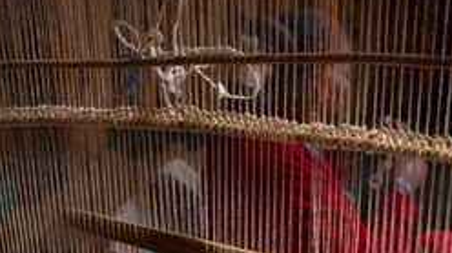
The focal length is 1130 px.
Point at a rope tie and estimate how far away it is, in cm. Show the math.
Pixel: (174, 48)
Edges: (115, 20), (246, 101)
Apparent span = √((246 − 115)² + (101 − 20)²) = 154 px
Physical span ≈ 19.0 cm
Distance from the camera = focal length × physical span ÷ apparent span = 1130 × 19.0 ÷ 154 = 139.4 cm
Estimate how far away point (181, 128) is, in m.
1.387
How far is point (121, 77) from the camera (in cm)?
143.0
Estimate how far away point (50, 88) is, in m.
1.472
